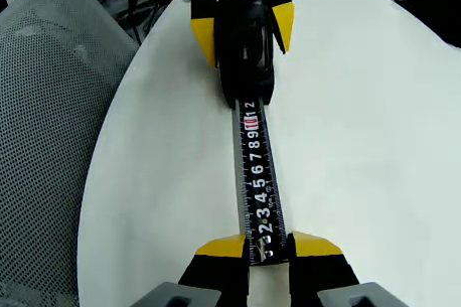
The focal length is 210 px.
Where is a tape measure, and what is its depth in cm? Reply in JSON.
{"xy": [260, 205], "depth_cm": 12.7}
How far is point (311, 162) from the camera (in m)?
0.153
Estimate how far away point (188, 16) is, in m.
0.324
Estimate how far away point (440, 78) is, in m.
0.212
